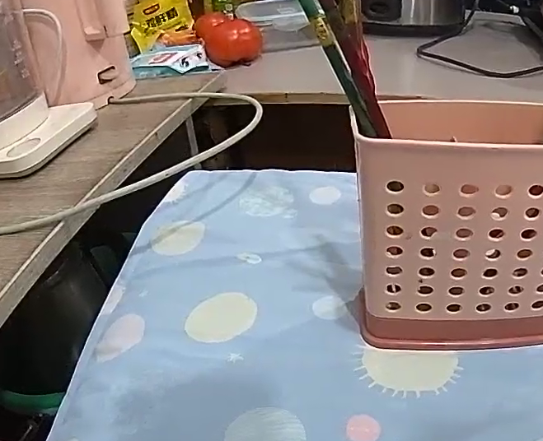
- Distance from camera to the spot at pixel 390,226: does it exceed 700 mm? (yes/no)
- no
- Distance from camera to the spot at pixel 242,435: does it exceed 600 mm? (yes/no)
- no
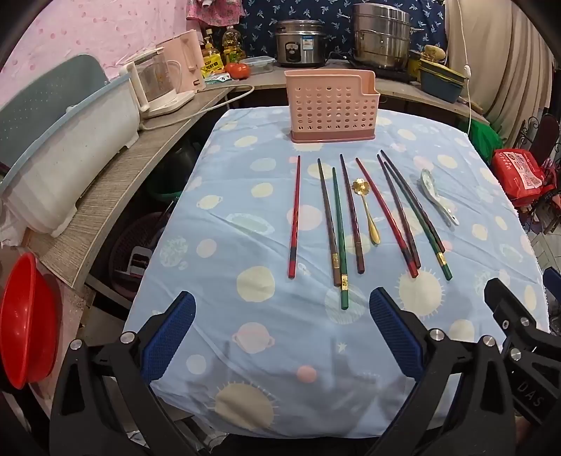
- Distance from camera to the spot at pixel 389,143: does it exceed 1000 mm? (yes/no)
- no
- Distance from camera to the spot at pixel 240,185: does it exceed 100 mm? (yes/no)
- yes
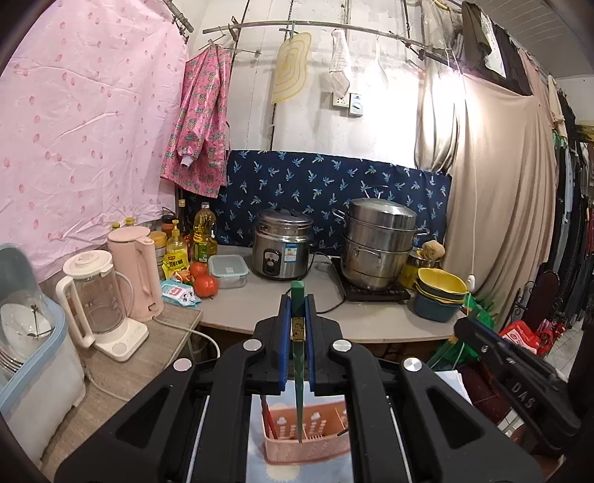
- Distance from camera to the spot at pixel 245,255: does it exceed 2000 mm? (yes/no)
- no
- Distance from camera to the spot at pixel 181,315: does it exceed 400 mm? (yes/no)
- yes
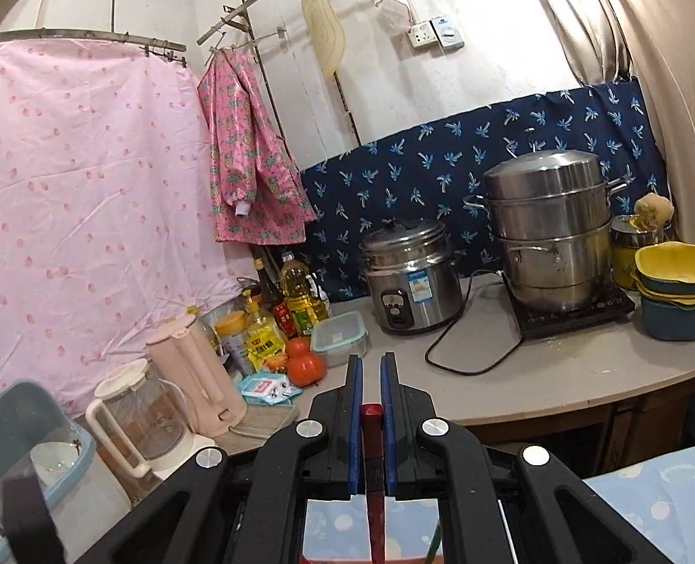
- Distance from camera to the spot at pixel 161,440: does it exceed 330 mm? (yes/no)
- yes
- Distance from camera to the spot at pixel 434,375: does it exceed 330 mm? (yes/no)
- yes
